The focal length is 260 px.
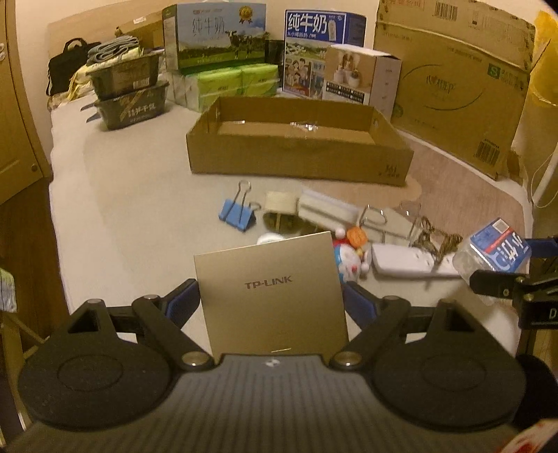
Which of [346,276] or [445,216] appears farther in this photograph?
[445,216]

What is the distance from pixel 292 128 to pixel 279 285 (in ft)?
1.422

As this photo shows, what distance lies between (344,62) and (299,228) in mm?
407

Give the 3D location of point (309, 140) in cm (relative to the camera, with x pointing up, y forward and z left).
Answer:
(10.7, 33.1, -4.9)

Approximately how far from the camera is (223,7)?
19.27 inches

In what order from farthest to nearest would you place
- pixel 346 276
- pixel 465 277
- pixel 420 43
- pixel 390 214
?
pixel 420 43 → pixel 390 214 → pixel 346 276 → pixel 465 277

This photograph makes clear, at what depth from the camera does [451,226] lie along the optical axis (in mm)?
311

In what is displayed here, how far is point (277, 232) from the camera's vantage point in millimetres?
293

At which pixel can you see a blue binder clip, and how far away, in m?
[235,213], 0.295 m

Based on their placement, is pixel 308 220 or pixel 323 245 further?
pixel 308 220

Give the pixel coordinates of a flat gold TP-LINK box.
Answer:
(270,289)

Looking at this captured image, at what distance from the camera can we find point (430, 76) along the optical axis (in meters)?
0.440

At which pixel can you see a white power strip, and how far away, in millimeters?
(408,263), 239 millimeters

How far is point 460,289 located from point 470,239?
11.4cm

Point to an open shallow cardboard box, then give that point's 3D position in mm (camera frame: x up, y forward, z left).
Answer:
[300, 159], at (85, 351, -38)

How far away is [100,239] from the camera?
0.271 metres

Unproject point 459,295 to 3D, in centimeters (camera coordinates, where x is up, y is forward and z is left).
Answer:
(-8.3, 22.7, -20.8)

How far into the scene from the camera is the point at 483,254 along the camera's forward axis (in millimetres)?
145

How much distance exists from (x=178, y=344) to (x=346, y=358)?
47 millimetres

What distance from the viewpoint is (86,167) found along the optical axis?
39.9cm

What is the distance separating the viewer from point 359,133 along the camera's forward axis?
51.2cm
